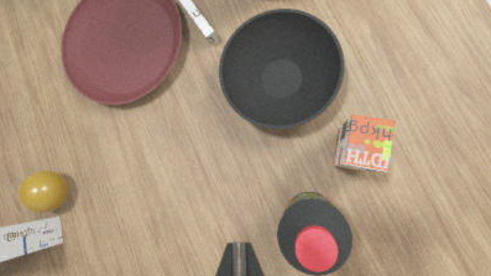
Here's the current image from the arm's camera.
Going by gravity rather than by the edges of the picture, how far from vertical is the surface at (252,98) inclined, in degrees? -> 49°
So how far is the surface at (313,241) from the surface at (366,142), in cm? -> 10 centimeters
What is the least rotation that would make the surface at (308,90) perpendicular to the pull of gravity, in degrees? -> 39°
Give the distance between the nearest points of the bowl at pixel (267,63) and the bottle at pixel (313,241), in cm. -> 7 centimeters
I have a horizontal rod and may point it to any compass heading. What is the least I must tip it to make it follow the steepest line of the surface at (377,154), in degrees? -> 0°
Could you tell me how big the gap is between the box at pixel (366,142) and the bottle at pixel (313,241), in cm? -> 4 centimeters
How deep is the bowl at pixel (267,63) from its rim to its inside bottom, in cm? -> 5 centimeters
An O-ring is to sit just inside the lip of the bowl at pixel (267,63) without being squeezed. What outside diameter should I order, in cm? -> 13 centimeters
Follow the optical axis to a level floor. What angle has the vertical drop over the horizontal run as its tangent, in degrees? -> 78°
